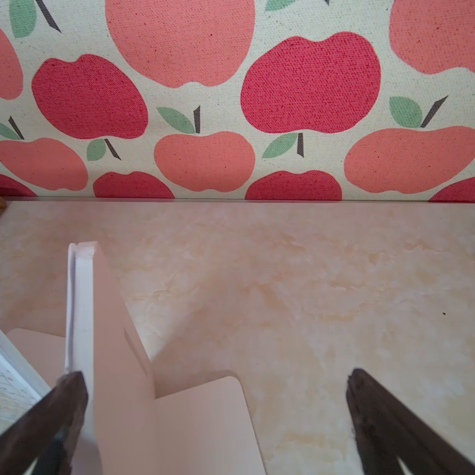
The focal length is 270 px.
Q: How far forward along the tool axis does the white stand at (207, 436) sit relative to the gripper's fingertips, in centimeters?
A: Roughly 13.3 centimeters.
